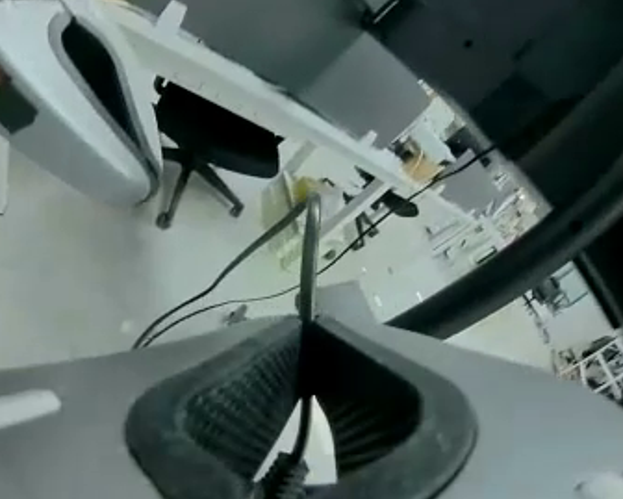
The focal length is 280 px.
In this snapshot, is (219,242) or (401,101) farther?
(219,242)

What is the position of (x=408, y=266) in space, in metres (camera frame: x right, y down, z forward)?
(0.868, 0.168, 2.464)

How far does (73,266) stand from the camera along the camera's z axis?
72.0 cm

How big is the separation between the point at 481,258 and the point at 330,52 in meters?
3.804

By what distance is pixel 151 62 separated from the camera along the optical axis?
434 mm

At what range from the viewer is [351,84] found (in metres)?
0.592

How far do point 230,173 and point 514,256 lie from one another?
1433mm

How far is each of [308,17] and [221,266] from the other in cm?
95.9

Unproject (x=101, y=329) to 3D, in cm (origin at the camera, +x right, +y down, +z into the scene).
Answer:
(-60.2, 25.9, 71.5)

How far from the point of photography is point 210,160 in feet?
2.776

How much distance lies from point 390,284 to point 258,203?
1168 mm

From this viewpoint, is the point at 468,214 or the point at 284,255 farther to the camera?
the point at 468,214

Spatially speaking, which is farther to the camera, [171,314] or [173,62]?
[171,314]

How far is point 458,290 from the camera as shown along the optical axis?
0.269 meters

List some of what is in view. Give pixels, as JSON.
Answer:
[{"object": "cable", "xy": [312, 243]}]

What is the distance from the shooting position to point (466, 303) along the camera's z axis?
26.3cm

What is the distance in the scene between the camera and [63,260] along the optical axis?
70.2 cm

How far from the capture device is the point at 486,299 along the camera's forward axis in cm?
25.2
